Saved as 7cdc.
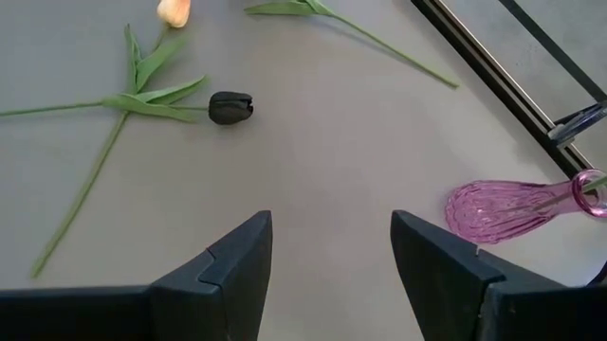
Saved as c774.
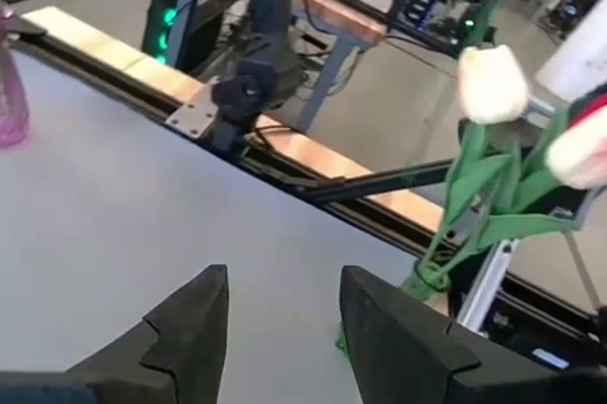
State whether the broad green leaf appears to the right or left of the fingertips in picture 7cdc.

left

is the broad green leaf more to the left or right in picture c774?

right

